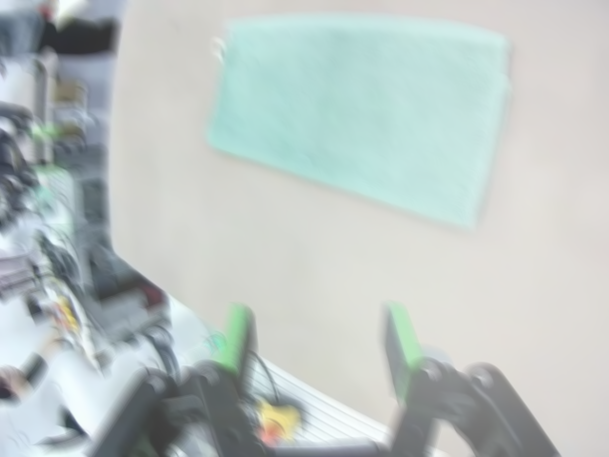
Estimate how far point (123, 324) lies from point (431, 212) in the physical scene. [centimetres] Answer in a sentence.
I get 232.8 cm.
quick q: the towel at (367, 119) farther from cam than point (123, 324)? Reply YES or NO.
NO.
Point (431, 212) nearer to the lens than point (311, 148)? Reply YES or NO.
YES.
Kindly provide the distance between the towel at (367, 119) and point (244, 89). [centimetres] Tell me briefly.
Straight line: 18.2 cm.
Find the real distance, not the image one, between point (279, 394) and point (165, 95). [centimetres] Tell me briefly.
About 65.5 cm, straight-line.
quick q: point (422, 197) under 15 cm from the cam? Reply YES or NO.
NO.
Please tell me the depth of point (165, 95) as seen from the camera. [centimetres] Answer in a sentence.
It's about 52.2 cm away.
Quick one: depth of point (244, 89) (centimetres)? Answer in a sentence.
The camera is 41.8 cm from point (244, 89).
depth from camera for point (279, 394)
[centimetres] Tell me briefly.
72.4 cm.
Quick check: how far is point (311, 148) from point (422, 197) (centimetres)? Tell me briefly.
Close to 13.7 cm.
